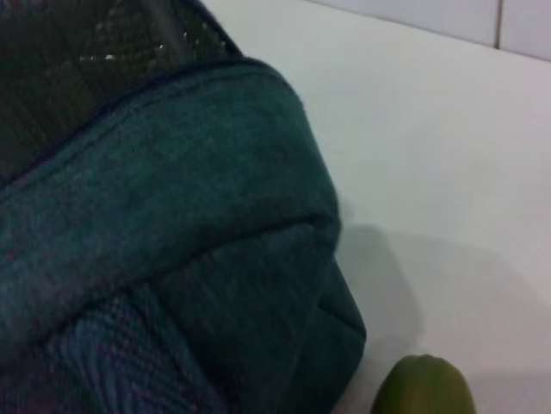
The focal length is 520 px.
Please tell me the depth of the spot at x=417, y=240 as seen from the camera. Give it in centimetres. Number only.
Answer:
27.9
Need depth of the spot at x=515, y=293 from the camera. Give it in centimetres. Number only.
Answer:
24.6
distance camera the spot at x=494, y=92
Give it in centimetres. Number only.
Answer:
34.2
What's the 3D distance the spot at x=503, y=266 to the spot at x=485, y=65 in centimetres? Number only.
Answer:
16.7
